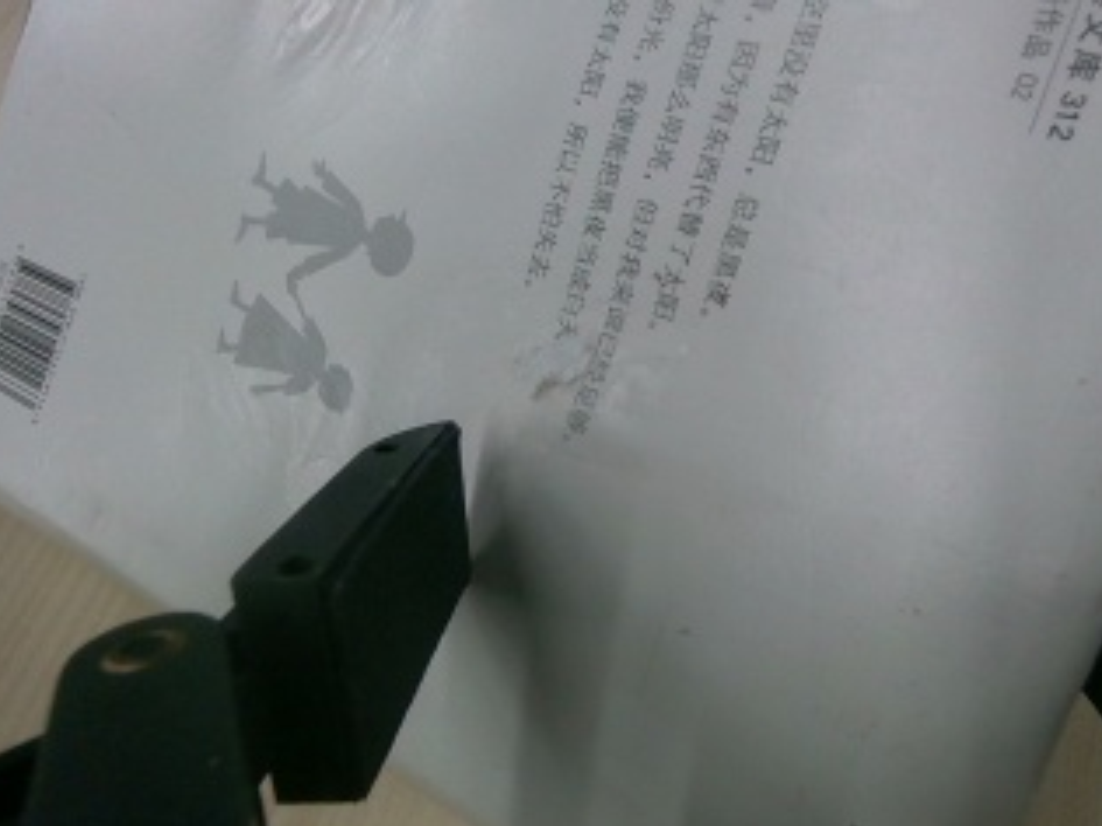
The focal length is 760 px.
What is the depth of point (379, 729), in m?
0.072
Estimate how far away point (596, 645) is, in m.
0.102
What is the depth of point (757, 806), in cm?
9.4
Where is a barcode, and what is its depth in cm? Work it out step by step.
Location: (29, 327)
Edges: (7, 393), (49, 271)
Apparent span = sqrt((49 - 7)^2 + (393 - 271)^2) = 129 px
Actual span ≈ 2.8 cm
Depth = focal length * actual span / apparent span = 760 * 2.8 / 129 = 16.5 cm
